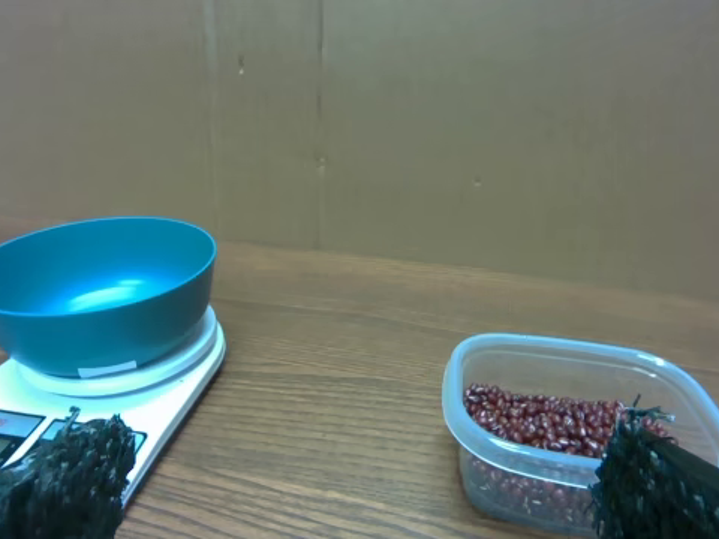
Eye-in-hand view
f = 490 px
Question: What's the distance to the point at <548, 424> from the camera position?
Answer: 30.2 cm

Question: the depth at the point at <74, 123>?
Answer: 66.0 cm

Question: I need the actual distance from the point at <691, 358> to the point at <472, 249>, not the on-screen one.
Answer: 26.1 cm

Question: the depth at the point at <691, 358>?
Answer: 45.2 cm

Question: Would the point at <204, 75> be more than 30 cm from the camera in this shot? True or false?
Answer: true

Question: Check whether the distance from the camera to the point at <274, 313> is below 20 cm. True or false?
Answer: false

